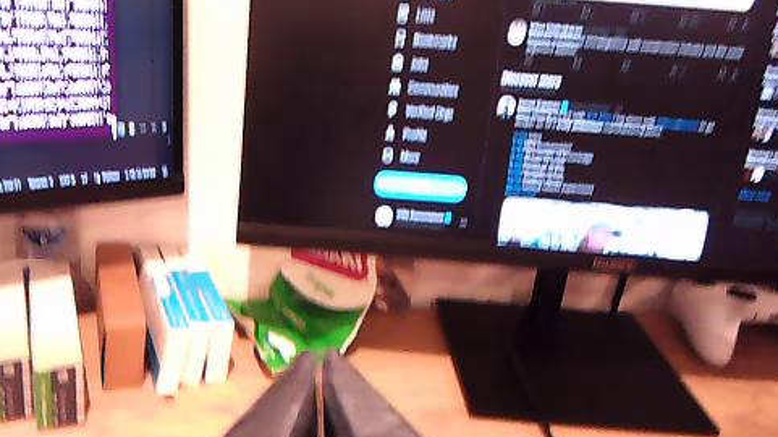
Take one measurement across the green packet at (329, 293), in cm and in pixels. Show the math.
True span ≈ 11.3 cm
Edge pixels: (254, 338), (374, 268)
Apparent span = sqrt((374 - 254)^2 + (338 - 268)^2) = 139 px
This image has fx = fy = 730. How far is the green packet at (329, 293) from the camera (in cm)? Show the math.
Distance = focal length * true span / apparent span = 730 * 11.3 / 139 = 59.3 cm
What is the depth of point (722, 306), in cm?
65.2
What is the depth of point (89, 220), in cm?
63.8
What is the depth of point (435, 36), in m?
0.495
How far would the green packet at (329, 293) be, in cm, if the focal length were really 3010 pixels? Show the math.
Distance = focal length * true span / apparent span = 3010 * 11.3 / 139 = 244.7 cm
